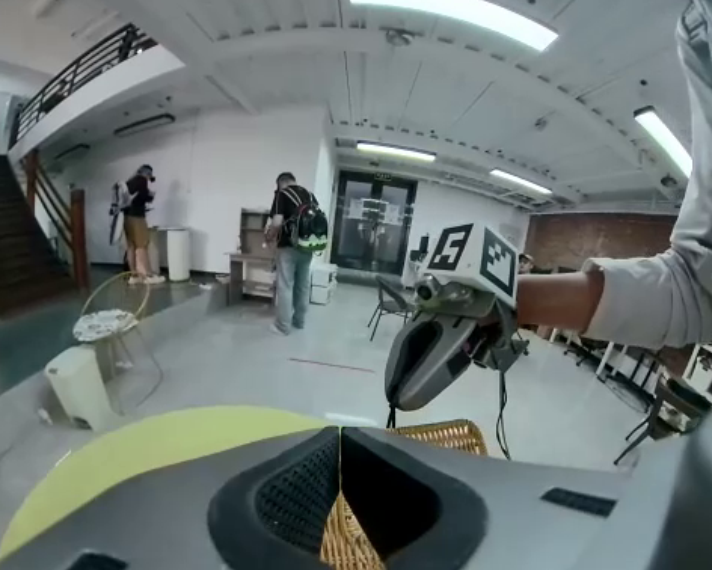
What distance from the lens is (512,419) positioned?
55.18 inches

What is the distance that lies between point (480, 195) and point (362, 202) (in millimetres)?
2693

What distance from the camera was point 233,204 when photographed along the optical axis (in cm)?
287.5

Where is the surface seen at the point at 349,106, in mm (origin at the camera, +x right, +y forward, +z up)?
(-52, 2793, 2480)

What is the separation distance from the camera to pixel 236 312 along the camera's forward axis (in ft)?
8.511

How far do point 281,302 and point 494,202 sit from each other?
17.074ft

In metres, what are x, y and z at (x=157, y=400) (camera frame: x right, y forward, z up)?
(-1.275, 1.036, -0.713)

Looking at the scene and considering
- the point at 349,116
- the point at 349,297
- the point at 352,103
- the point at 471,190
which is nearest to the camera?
the point at 352,103

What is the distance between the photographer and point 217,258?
9.884 ft

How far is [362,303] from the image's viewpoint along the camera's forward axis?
3.722 m

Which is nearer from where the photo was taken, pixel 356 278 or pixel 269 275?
pixel 269 275

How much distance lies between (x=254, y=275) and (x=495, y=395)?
3180mm

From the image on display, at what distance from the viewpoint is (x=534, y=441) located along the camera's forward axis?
1.182 meters

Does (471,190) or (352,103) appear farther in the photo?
(471,190)

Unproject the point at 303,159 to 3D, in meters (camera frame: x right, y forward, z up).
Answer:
(-0.656, 2.819, 1.680)

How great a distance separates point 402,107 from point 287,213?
225.2 cm

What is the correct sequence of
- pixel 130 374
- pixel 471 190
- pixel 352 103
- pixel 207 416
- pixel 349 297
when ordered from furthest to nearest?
pixel 471 190
pixel 349 297
pixel 352 103
pixel 130 374
pixel 207 416

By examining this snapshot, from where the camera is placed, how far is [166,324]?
5.641 ft

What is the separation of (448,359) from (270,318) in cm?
267.7

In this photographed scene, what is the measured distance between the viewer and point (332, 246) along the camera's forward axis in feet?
16.072

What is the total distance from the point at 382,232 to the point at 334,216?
107.7 centimetres

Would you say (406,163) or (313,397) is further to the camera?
(406,163)

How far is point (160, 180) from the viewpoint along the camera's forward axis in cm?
272.7
